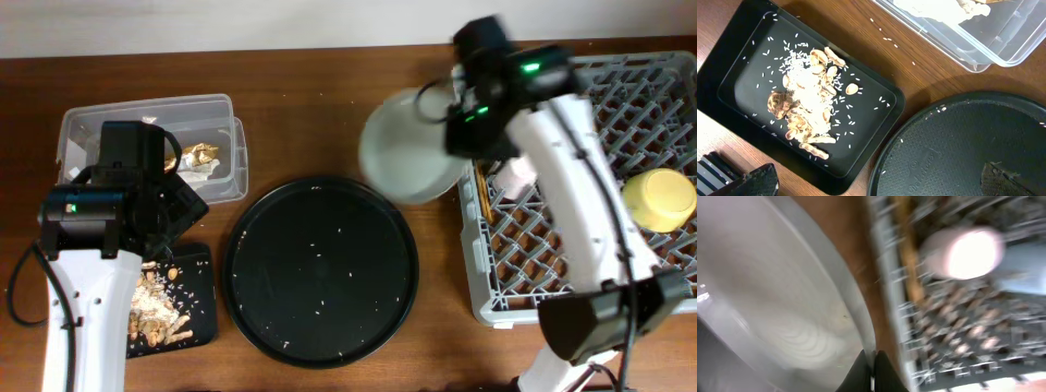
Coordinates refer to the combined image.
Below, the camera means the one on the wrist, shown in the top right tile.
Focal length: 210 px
Camera-to-spot at (998, 40) range (centimetres)? Just the number.
31.7
does the spot at (985, 63) sit further than 70 cm away from the lens
nope
Give me the depth of the spot at (1030, 94). I need it in centimetres. Just the number.
32.5
the depth at the spot at (927, 75) (centimetres)? Just the number.
33.0
